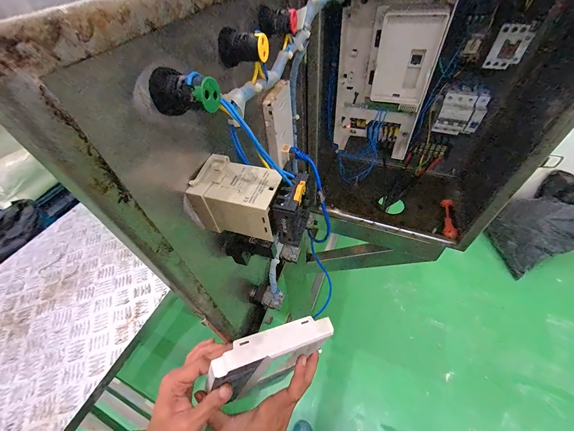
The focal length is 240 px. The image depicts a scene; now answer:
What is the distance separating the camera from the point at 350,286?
145.0 cm

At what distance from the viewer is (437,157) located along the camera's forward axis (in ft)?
1.965

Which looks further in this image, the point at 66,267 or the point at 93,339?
the point at 66,267

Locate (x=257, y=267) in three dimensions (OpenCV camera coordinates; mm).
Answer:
(-51, 89, 413)

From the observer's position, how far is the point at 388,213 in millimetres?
598

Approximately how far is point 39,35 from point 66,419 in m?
0.618

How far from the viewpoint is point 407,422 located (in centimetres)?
106.7

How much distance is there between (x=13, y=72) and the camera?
81 millimetres

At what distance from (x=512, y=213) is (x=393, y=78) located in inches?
64.61

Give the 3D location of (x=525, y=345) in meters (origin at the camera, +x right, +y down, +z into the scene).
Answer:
(1.140, 0.620, 1.161)

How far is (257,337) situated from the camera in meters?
0.276

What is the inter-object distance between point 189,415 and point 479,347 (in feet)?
5.077

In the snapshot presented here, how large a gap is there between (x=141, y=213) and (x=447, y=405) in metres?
1.455

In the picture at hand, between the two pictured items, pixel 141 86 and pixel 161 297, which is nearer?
pixel 141 86

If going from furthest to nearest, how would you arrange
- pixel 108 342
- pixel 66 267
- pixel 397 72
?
pixel 66 267 > pixel 108 342 > pixel 397 72

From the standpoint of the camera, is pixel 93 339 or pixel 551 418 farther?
pixel 551 418

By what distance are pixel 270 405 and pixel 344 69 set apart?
546 millimetres

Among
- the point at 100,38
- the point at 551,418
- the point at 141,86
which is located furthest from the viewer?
the point at 551,418

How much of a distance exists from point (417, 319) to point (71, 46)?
64.92 inches

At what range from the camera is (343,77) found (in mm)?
459

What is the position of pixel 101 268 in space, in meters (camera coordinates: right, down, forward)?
(-0.478, 0.136, 0.626)

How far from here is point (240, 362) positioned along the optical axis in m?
0.257

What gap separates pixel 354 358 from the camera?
51.82 inches
